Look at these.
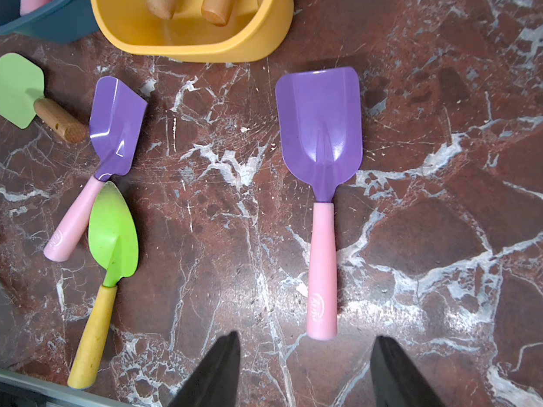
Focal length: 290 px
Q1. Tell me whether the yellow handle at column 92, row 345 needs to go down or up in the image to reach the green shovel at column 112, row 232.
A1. up

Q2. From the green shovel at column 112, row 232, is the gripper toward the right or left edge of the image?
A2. right

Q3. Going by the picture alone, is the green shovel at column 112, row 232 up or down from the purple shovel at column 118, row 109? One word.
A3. down

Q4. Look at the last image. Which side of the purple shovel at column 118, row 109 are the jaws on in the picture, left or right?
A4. right

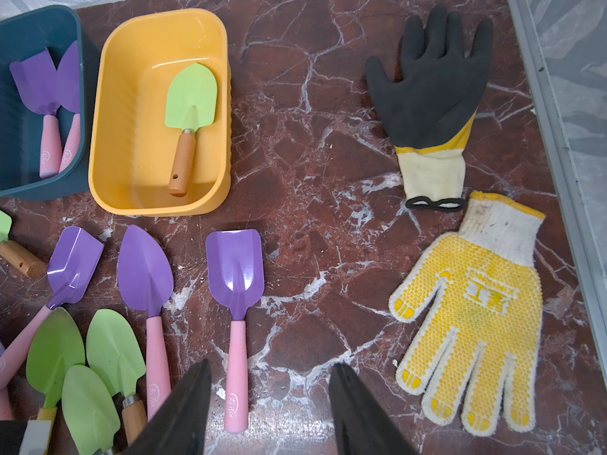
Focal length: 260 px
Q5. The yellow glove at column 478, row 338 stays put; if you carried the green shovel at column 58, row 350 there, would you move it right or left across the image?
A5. right

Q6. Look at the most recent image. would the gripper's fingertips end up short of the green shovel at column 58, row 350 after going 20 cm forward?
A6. No.

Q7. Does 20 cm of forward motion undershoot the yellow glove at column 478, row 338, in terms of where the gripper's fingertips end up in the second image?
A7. No.

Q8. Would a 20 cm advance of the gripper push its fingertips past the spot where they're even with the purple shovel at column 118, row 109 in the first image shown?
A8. No.

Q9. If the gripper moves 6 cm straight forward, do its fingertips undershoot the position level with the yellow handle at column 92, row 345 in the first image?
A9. Yes.

